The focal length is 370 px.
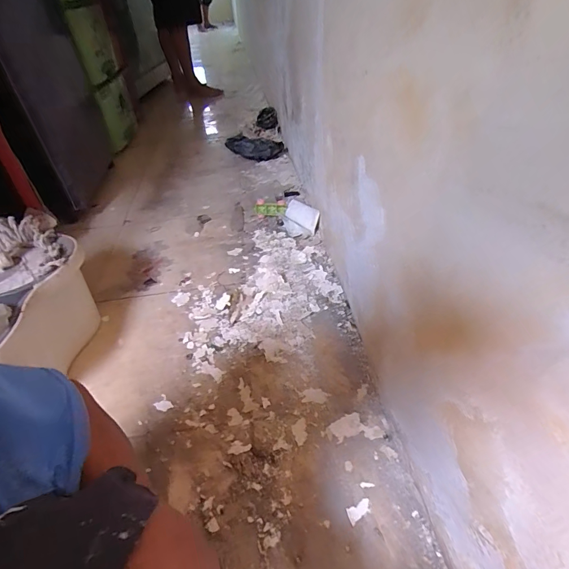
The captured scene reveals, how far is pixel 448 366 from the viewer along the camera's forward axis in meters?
0.42

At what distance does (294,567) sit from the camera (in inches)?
19.31

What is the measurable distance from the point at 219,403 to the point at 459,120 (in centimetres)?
59.4

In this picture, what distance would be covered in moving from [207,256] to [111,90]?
3.783 ft

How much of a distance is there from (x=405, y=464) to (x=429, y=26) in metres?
0.59

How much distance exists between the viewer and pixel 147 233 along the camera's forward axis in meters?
1.23

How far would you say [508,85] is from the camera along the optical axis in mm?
277

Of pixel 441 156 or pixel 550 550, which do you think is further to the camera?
pixel 441 156

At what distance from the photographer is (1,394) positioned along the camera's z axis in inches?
10.35

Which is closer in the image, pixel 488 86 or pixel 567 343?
pixel 567 343

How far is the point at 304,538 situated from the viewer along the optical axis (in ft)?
1.69

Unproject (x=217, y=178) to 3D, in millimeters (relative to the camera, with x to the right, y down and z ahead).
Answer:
(-272, -435, 1525)

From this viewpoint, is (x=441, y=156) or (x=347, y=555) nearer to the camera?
(x=441, y=156)

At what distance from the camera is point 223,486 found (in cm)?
57.9

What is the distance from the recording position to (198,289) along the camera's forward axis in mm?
969

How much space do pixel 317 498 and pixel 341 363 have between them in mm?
260

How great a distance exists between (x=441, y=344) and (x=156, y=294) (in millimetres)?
751

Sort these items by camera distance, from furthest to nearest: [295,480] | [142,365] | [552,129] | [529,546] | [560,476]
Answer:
[142,365] > [295,480] > [529,546] > [560,476] > [552,129]

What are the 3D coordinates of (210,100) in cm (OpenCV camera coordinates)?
(-51.9, -129.6, 263.2)

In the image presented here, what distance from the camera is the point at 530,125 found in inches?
10.22

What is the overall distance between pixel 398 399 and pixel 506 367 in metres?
0.32

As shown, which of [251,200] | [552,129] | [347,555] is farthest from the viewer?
[251,200]

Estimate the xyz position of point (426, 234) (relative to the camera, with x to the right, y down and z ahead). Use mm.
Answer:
(168, -59, 431)
